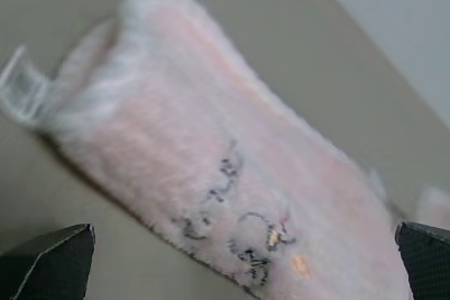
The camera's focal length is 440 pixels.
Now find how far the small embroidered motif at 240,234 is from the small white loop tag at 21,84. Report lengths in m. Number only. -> 0.079
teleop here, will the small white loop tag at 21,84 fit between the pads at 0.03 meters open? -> yep
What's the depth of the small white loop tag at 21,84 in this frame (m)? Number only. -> 0.119
